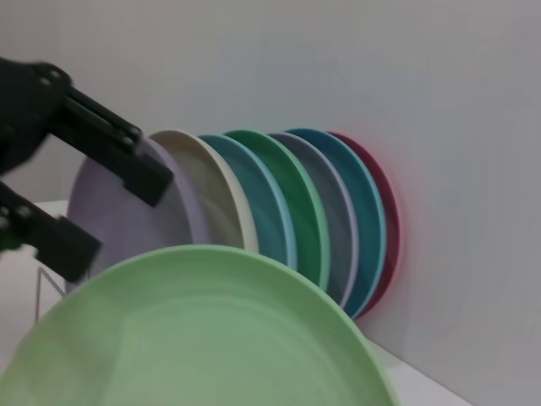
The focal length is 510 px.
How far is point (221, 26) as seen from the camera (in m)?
0.58

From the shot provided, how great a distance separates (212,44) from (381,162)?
0.848 ft

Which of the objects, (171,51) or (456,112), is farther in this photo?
(171,51)

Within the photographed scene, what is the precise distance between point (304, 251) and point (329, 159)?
4.01 inches

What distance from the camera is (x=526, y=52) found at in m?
0.37

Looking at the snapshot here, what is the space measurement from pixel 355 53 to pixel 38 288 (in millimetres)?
380

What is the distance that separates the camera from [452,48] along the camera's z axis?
0.40 m

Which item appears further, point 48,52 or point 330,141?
point 48,52

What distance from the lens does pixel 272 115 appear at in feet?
1.78

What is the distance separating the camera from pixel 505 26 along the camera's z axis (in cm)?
37.3

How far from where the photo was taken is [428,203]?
0.43 m

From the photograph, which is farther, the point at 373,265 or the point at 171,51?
the point at 171,51

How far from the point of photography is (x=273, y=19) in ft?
1.72

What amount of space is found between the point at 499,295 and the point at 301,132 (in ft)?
0.68

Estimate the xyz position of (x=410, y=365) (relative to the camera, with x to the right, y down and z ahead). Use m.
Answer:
(0.123, 0.149, 0.475)

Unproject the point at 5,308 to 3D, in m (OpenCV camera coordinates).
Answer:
(-0.248, 0.095, 0.474)

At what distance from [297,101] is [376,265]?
0.645 feet

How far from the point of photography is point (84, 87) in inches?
31.14

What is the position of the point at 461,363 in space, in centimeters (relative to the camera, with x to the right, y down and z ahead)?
(15.6, 13.4, 43.5)

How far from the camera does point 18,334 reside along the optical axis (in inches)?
17.26

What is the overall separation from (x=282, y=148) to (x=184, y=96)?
11.63 inches
